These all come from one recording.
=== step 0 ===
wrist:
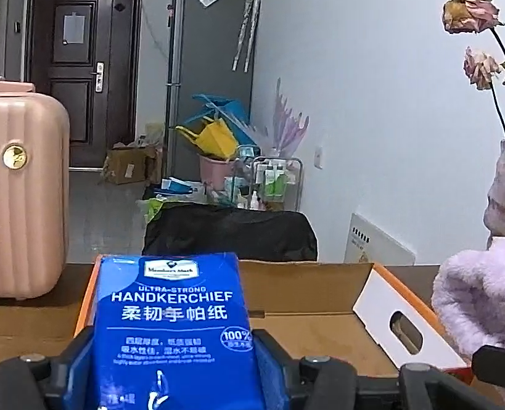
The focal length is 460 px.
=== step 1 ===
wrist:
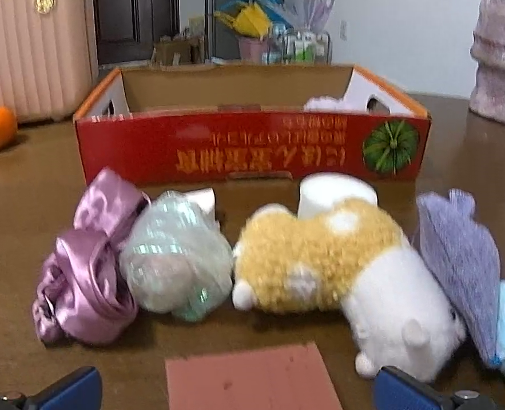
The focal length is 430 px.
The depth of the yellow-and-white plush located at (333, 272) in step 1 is 0.22 metres.
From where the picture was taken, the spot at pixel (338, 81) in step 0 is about 1.82 metres away.
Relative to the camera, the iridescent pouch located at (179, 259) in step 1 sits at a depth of 0.22 metres.
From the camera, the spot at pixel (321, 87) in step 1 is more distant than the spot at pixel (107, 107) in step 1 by 0.11 metres.
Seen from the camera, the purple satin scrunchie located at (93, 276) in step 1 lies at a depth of 0.20 metres.
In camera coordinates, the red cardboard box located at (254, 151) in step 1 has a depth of 0.38 metres.
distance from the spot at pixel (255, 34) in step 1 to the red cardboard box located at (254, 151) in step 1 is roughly 2.44 metres
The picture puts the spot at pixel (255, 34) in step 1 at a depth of 2.59 metres.
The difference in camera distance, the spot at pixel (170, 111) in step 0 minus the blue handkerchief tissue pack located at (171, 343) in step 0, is 2.89 metres.
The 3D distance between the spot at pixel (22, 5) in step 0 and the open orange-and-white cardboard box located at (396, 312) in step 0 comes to 4.68 metres.
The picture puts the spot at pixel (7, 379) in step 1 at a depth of 0.19 metres.
